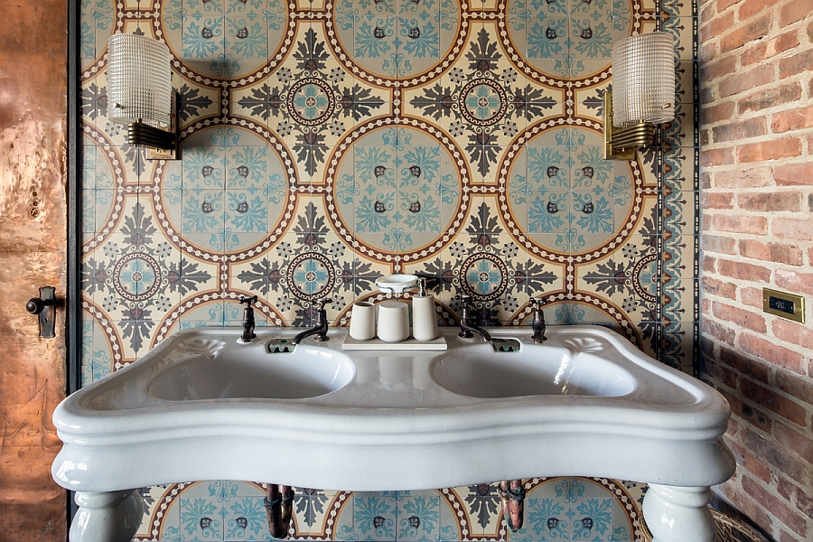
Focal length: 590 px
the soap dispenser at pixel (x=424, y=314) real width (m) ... 0.06
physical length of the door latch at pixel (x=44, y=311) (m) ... 0.14
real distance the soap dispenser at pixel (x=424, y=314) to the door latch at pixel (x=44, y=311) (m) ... 1.07
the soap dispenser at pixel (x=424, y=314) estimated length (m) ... 0.16
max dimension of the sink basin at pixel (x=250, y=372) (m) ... 0.51
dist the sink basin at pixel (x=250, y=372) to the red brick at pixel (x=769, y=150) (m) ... 1.39
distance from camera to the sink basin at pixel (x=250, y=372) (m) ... 1.54
